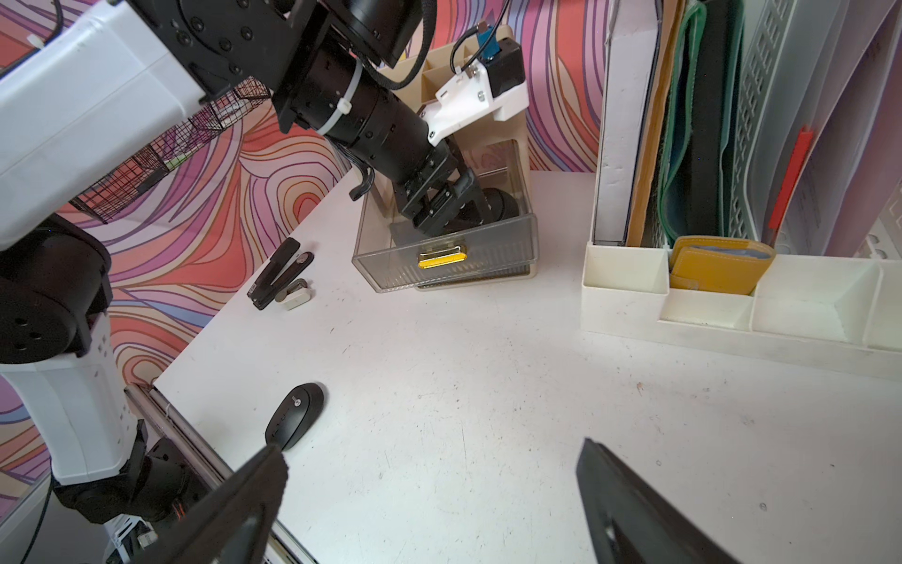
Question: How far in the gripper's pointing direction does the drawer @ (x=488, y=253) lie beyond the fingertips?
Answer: 25.7 centimetres

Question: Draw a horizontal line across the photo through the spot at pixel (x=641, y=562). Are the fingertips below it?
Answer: No

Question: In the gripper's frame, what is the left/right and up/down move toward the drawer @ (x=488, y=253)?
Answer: Right 5.4 centimetres, down 4.0 centimetres

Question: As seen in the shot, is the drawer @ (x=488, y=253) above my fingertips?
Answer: Yes

